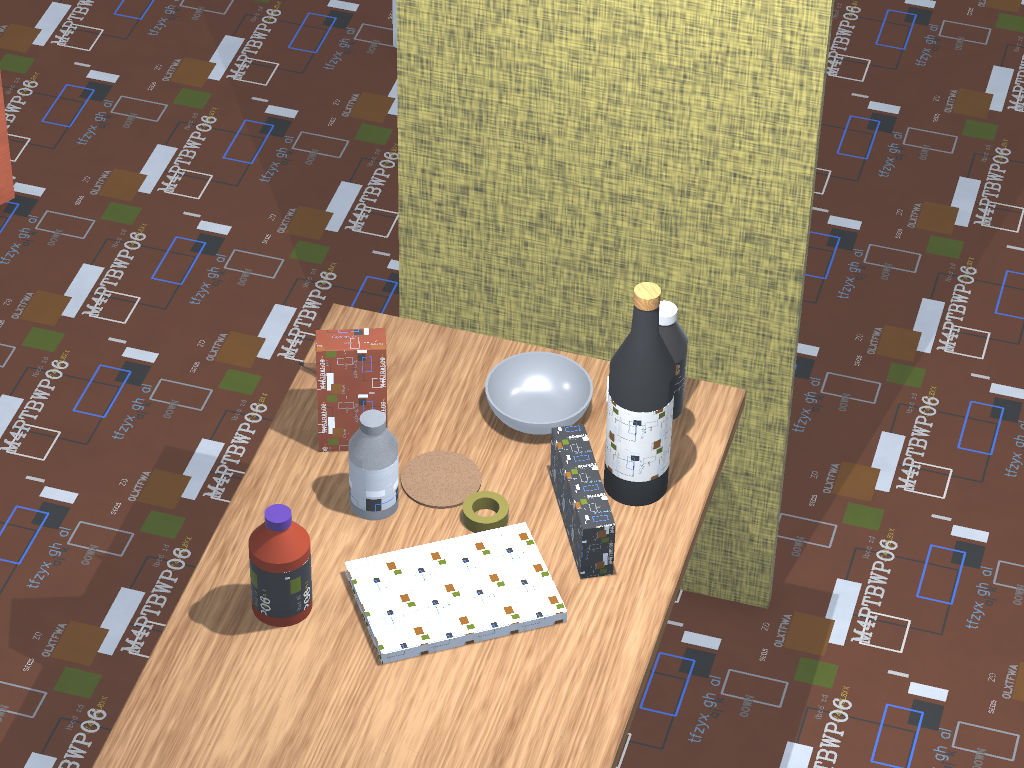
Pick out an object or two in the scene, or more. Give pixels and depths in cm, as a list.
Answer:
- box [582,501]: 354.5 cm

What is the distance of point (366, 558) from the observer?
3563mm

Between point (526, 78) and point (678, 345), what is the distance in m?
0.479

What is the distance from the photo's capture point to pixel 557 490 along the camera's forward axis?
3.648m

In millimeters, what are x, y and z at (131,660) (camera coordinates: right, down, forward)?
(-536, 389, 4384)

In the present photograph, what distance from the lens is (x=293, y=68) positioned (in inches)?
213.34

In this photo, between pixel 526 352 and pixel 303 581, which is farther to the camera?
pixel 526 352

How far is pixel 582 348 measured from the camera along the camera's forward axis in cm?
425.3

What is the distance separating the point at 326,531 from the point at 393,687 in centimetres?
25.6

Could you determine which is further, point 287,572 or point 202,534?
point 202,534

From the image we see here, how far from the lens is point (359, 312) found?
3.905m

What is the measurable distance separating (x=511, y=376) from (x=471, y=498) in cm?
21.4

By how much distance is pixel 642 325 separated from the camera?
11.479 ft

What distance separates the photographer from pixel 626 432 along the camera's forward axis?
11.754 feet

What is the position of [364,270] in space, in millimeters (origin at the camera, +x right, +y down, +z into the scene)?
(-238, -183, 5020)

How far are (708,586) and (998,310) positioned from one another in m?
0.808

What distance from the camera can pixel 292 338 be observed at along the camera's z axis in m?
4.895

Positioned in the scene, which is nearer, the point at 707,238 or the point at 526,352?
the point at 526,352
